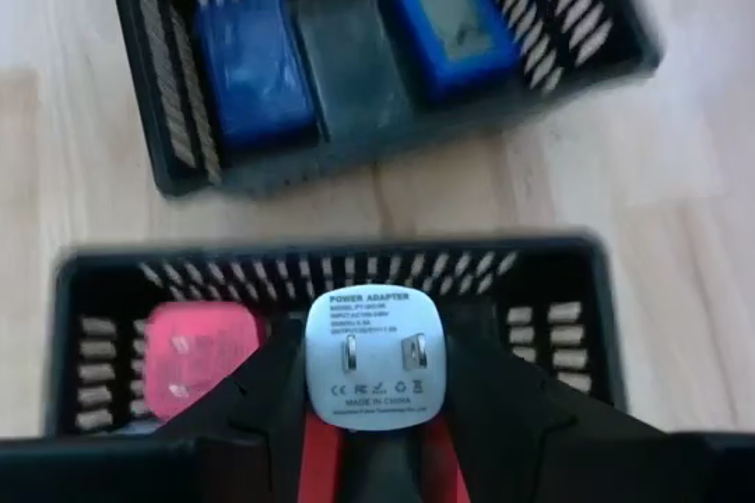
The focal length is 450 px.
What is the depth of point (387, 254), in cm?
13.5
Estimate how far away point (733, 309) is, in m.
0.174
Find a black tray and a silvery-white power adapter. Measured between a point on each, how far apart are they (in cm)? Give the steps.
Black tray: at (547, 280), depth ~ 14.0 cm
Silvery-white power adapter: at (375, 324), depth ~ 10.2 cm
Gap across the image ~ 5.8 cm
Depth gap = 14.0 - 10.2 = 3.8 cm
Straight-line distance = sqrt(gap across the image**2 + depth gap**2) = sqrt(5.8**2 + 3.8**2) = 6.9 cm
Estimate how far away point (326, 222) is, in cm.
18.4
